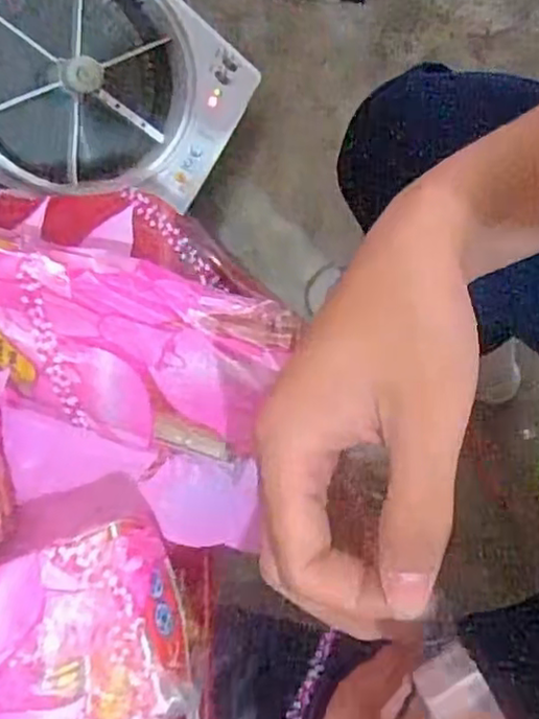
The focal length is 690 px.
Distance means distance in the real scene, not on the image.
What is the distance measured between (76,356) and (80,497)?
3.42 inches

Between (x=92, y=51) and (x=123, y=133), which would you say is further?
(x=92, y=51)

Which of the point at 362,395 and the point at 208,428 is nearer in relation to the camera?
the point at 362,395

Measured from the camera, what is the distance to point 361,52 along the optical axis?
103.3cm

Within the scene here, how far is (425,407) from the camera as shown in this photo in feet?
0.763

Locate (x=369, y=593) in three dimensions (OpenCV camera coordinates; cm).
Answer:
(3.4, 7.5, 24.2)

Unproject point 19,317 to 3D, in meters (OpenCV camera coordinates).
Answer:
(-0.123, -0.024, 0.371)

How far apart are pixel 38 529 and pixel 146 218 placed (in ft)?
0.601

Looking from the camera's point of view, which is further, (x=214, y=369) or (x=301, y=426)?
(x=214, y=369)

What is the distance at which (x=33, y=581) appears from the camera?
35.4 centimetres

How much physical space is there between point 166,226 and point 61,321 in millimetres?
104

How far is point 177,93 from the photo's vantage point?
89.0 centimetres

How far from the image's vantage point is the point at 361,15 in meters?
1.042

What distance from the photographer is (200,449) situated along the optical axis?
0.369 m

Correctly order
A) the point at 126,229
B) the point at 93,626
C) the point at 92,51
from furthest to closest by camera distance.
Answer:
the point at 92,51
the point at 126,229
the point at 93,626

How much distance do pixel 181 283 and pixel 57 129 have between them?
1.841ft

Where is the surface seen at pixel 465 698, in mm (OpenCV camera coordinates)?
(61, 101, 226)

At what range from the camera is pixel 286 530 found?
24.5cm

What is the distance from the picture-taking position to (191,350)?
14.18 inches

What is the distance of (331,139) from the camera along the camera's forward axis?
3.263 ft

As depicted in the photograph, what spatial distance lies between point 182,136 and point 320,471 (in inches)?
29.98

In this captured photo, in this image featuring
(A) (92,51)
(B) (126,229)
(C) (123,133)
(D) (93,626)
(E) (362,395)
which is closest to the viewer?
(E) (362,395)

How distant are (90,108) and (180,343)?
0.605 m
